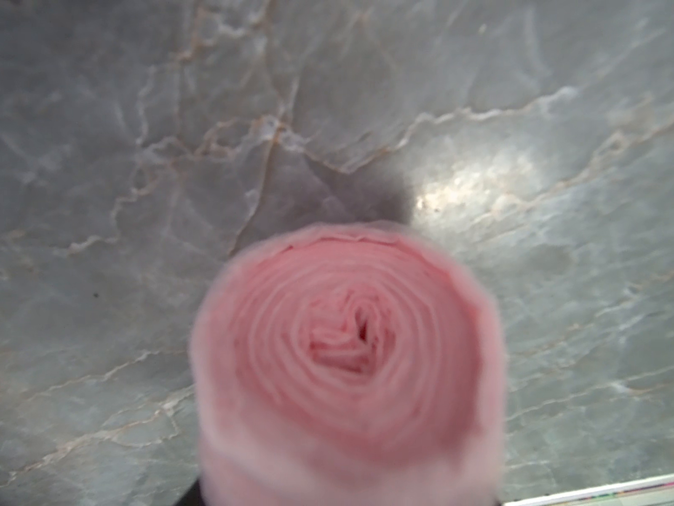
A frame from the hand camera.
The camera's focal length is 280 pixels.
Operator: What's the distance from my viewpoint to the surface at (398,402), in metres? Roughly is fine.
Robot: 0.07 m
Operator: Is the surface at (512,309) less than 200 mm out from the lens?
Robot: yes
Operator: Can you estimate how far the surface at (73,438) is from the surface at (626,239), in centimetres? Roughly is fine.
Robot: 20 cm
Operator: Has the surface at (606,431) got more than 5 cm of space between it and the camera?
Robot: yes
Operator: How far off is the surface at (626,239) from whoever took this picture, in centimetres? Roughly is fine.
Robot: 7 cm
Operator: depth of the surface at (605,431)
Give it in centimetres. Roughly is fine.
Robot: 12 cm
